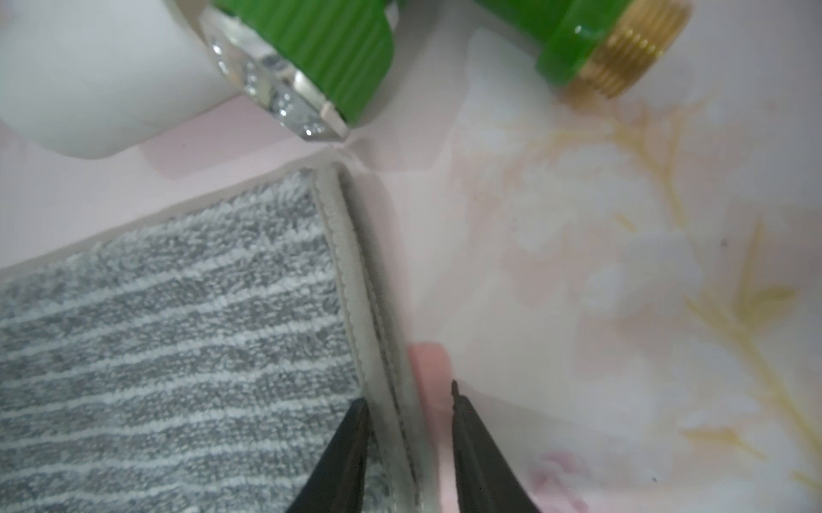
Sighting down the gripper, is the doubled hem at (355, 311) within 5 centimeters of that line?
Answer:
yes
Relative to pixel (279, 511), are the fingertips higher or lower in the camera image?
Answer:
higher
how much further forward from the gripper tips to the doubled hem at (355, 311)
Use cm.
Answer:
0.9
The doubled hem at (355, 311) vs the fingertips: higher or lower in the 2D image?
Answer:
higher
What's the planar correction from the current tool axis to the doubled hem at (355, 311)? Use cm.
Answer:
left: 1.6; up: 3.3
